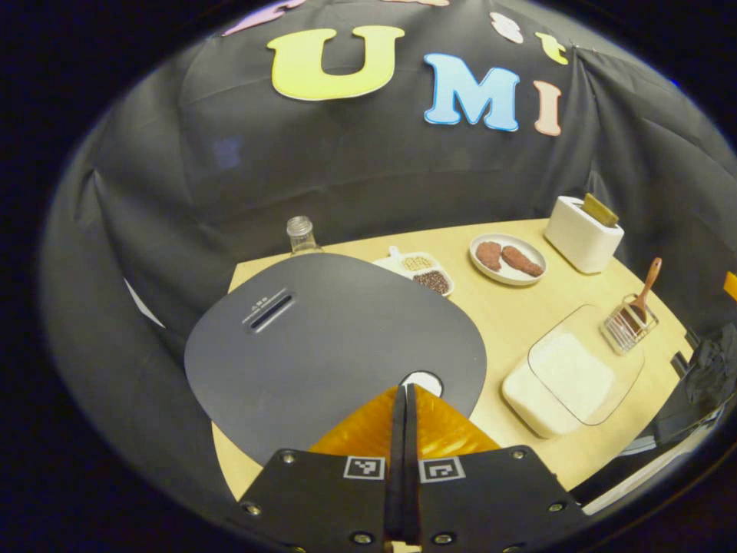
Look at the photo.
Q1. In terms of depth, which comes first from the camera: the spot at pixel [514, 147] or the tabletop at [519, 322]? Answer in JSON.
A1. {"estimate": "tabletop at [519, 322]"}

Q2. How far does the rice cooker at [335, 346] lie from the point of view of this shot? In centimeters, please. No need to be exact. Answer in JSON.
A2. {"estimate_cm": 20}

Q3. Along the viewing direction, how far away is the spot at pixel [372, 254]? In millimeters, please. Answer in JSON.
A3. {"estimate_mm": 679}

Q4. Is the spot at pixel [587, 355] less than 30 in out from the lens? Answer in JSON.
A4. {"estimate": true}

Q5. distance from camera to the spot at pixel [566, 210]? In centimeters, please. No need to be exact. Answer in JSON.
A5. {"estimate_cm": 53}

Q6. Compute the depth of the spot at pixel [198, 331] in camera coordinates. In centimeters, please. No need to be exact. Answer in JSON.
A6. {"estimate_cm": 21}

